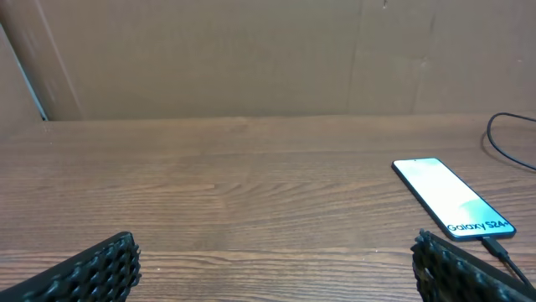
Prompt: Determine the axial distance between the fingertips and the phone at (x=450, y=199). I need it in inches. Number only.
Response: 8.4

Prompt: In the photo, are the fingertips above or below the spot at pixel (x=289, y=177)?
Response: Below

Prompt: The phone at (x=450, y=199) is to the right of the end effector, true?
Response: Yes

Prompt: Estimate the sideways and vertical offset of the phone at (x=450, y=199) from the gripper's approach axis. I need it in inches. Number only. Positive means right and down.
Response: 9.2, 5.3

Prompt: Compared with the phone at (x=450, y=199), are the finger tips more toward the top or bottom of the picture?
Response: Bottom

